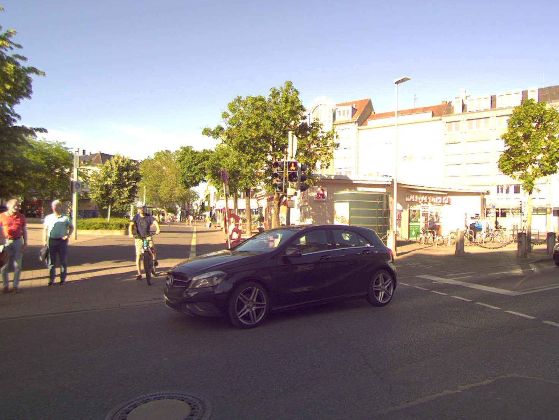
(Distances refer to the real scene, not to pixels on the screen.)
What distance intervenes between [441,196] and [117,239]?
79.3ft

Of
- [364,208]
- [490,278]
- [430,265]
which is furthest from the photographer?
[364,208]

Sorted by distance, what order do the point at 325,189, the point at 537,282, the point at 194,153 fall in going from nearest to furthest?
the point at 537,282 < the point at 325,189 < the point at 194,153

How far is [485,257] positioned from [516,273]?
4.63 metres

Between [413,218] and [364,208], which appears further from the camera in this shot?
[413,218]

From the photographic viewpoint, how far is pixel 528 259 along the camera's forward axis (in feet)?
51.9

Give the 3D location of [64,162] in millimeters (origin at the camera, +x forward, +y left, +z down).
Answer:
(54984, 31985, -6770)

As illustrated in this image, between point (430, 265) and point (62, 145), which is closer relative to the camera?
point (430, 265)

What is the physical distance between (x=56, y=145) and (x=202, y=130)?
138ft

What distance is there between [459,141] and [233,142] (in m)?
49.2

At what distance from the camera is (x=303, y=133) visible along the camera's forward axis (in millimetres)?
19136

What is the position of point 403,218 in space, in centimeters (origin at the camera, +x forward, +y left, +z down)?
(2727, -891, 56)

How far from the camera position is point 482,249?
745 inches

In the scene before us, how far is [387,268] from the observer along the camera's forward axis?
6923mm

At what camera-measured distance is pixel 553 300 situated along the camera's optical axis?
7047mm

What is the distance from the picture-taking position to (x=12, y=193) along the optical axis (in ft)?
32.3

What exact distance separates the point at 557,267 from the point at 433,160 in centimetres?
4826

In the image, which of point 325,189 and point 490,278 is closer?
point 490,278

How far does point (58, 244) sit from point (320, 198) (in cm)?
1717

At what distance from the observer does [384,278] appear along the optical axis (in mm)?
6852

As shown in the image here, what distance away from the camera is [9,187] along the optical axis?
32.9 ft

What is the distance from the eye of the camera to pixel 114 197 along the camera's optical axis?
30.0 metres

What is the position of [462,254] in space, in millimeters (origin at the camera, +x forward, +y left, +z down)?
(15866, -7618, 1766)
